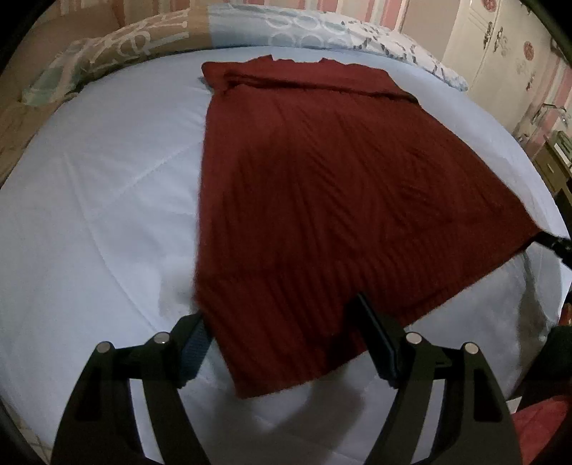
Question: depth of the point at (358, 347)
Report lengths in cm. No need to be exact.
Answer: About 12 cm.

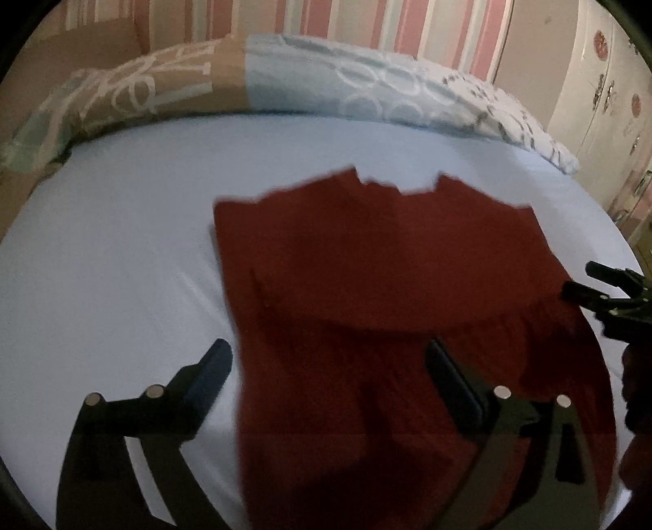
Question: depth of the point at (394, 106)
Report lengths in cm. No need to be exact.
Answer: About 45 cm.

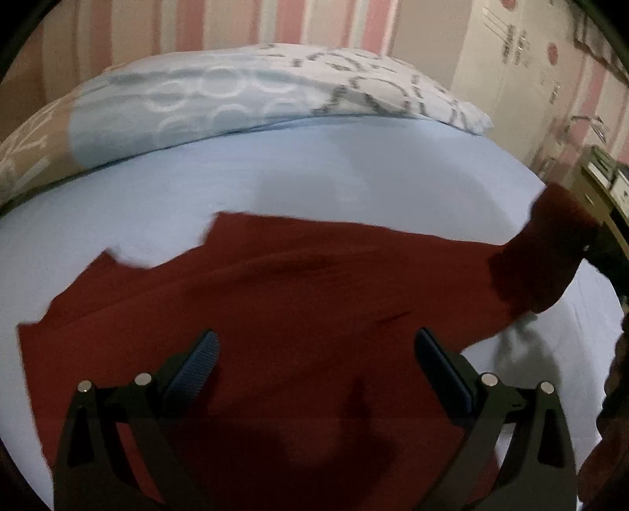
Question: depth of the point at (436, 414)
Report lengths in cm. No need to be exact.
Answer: About 13 cm.

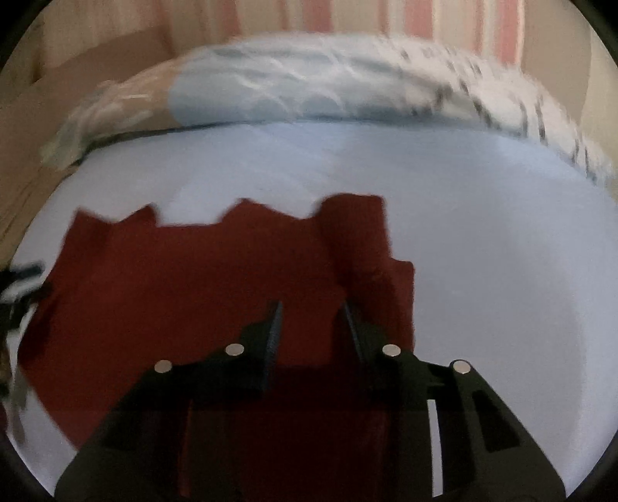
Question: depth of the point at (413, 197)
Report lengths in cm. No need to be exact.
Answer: About 24 cm.

